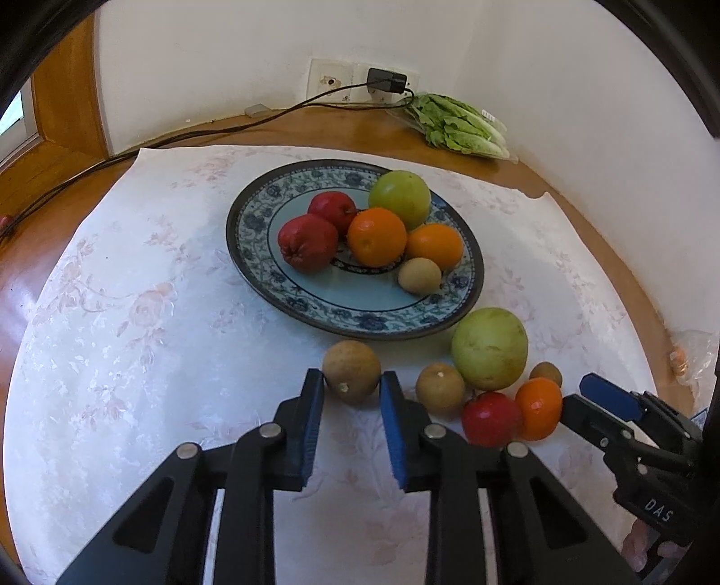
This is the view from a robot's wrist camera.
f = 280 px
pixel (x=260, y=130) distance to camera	298 mm
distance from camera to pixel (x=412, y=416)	87 mm
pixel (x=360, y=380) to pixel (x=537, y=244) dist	266 mm
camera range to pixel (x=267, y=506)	54 mm
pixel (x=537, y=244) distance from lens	249 mm
